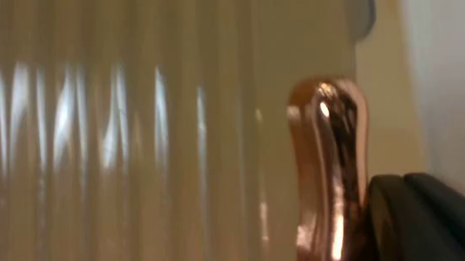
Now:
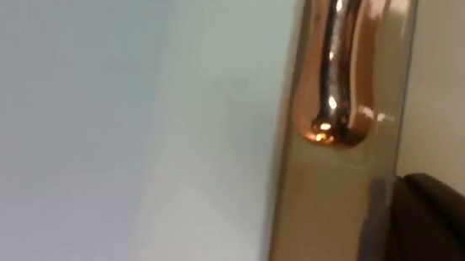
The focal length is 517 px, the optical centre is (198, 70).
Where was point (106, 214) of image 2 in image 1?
out of view
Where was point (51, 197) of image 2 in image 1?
out of view
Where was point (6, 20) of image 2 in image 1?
out of view
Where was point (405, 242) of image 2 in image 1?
on the gripper
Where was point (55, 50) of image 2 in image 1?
out of view
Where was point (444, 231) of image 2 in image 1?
on the gripper
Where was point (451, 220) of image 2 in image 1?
on the gripper
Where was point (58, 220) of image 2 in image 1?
out of view
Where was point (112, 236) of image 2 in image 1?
out of view
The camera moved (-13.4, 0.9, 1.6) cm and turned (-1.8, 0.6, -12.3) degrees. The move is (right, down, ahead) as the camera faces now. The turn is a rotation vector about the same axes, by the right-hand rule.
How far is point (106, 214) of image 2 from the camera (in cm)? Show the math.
Same point in image 1: out of view, so can't triangulate
Depth by eye ≈ 45.3 cm
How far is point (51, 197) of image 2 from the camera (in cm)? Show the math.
Same point in image 1: out of view, so can't triangulate
Depth by eye ≈ 41.1 cm
